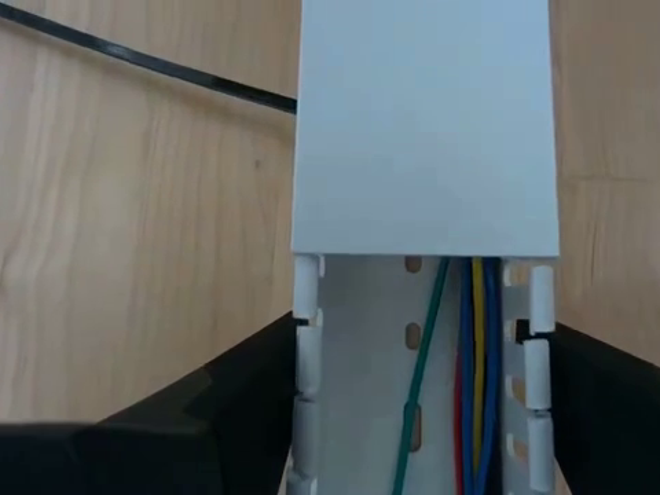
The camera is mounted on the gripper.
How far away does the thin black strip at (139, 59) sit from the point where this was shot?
roughly 14.8 cm
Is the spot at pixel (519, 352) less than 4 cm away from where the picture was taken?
no
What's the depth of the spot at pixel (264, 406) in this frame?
roughly 7.7 cm
